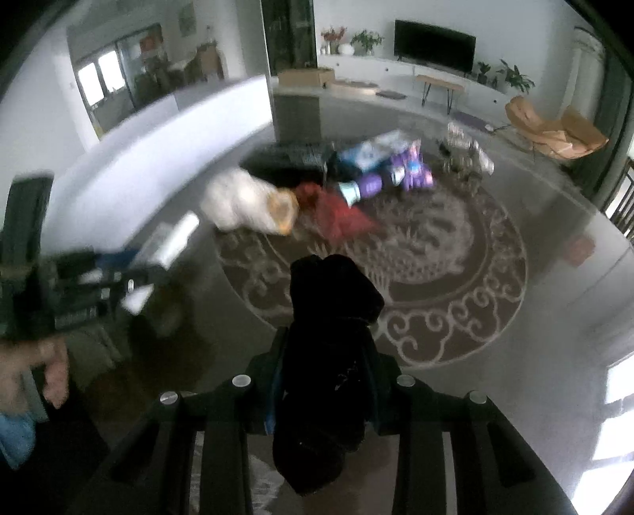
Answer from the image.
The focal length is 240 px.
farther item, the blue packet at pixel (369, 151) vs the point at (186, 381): the blue packet at pixel (369, 151)
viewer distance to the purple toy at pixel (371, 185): 224 millimetres
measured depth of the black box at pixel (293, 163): 231 millimetres
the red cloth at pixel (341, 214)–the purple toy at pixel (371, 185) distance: 57 millimetres
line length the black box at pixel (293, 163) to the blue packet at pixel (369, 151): 94 millimetres
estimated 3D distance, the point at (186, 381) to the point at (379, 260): 180 millimetres
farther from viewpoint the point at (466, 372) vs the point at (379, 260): the point at (379, 260)
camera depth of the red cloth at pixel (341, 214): 195 millimetres
